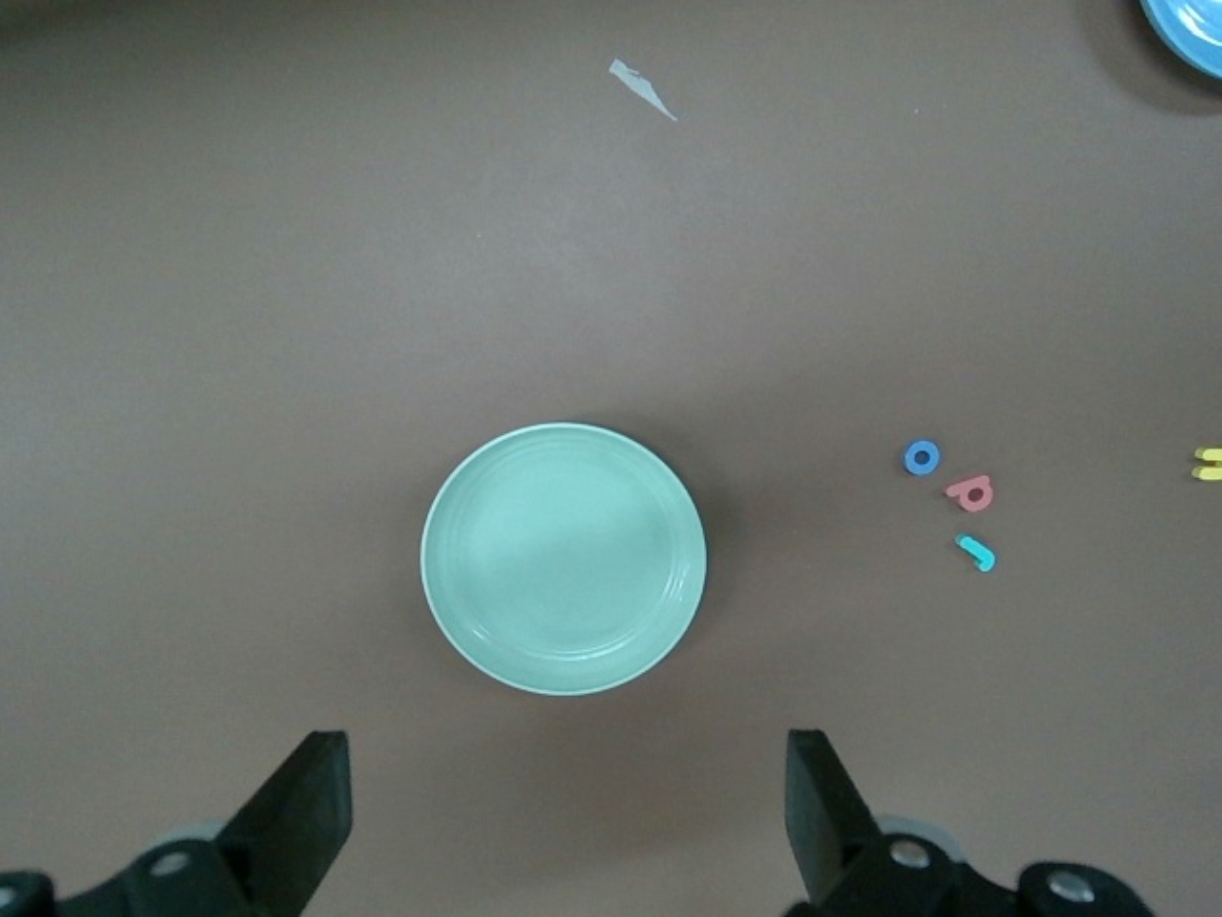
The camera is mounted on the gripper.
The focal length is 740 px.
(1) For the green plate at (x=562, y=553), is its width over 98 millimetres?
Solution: Yes.
